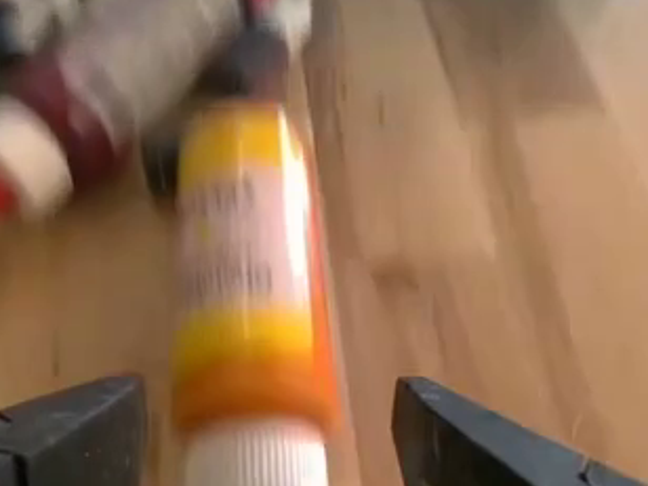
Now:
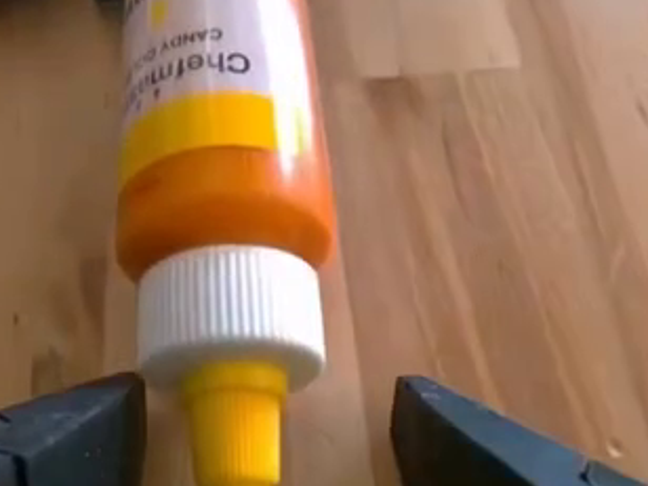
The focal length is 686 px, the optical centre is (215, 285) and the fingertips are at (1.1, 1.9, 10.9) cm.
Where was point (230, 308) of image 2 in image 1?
[256, 477]
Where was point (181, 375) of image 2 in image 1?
out of view
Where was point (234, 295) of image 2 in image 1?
[260, 467]
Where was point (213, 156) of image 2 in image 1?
[249, 350]
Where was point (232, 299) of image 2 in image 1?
[258, 470]
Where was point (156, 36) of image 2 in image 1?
[203, 249]
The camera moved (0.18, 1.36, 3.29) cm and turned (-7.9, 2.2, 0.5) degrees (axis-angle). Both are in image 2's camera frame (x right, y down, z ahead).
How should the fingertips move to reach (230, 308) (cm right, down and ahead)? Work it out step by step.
In image 1: (256, 477)
Lens distortion: small
Without the rotation = (256, 477) rotated by (7.9, -2.2, -0.5) degrees = (230, 378)
Parallax in y = 378 - 308 = 70 px
Pixels from centre = 378 - 285 = 93 px
Depth = (focal length · move down - pixels from centre · move ahead) / parallax = (686 · 1.36 - 93 · 3.29) / 70 = (932.96 - 305.97) / 70 = 626.99 / 70 = 9.0 cm
Right of the camera = (x - centre x) · depth / focal length = (230 - 215) · 9.0 / 686 = 0.2 cm
Down from the camera = (y - centre y) · depth / focal length = (308 - 285) · 9.0 / 686 = 0.3 cm
Offset = (right, down, depth) - fingertips = (0.2, 0.3, 9.0) - (1.1, 1.9, 10.9) = (-0.9, -1.6, -1.9) cm
If I closed now, would that point be between the fingertips? no
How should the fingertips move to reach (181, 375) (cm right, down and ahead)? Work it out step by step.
In image 1: out of view, so can't triangulate
Estimated depth ≈ 10.0 cm
Right of the camera = (x - centre x) · depth / focal length = (181 - 215) · 10.0 / 686 = -0.5 cm
Down from the camera = (y - centre y) · depth / focal length = (375 - 285) · 10.0 / 686 = 1.3 cm
Offset = (right, down, depth) - fingertips = (-0.5, 1.3, 10.0) - (1.1, 1.9, 10.9) = (-1.6, -0.6, -0.9) cm
If I closed now, would that point be between the fingertips? yes
